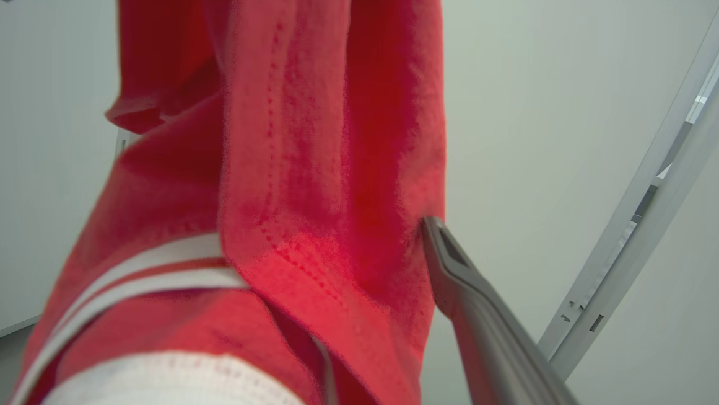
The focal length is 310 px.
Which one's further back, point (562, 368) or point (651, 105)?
Point (562, 368)
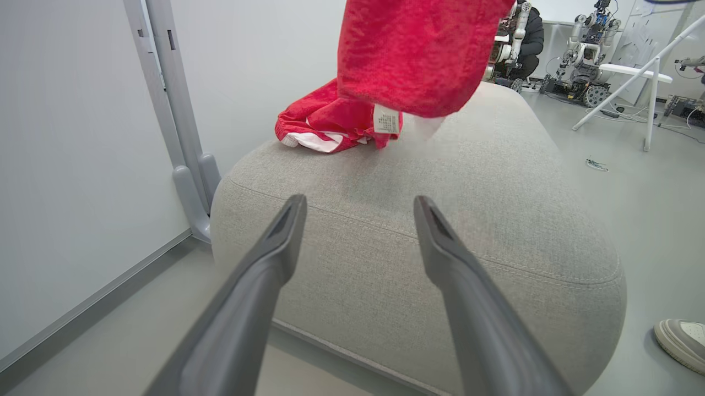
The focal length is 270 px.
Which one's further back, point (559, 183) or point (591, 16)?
Point (591, 16)
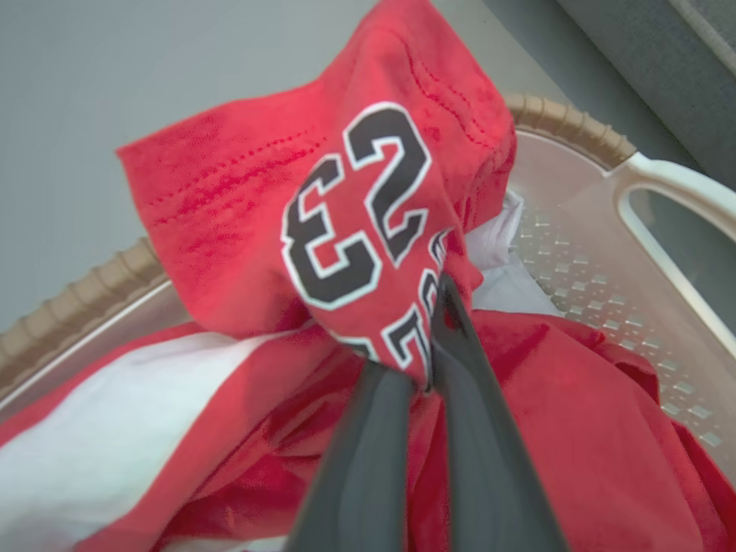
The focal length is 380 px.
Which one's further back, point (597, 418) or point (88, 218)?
Point (88, 218)
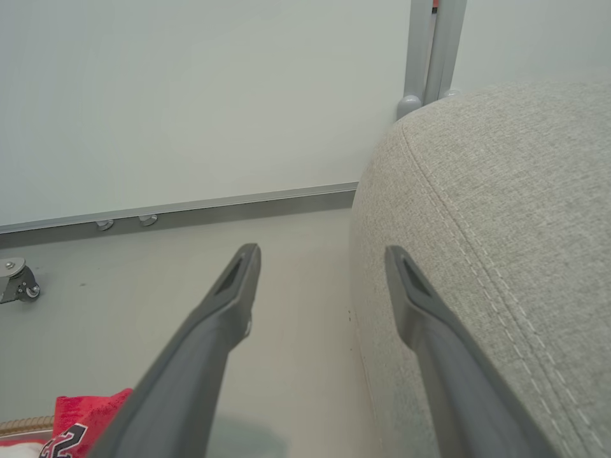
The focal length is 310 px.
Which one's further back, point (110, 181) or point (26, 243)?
Point (26, 243)
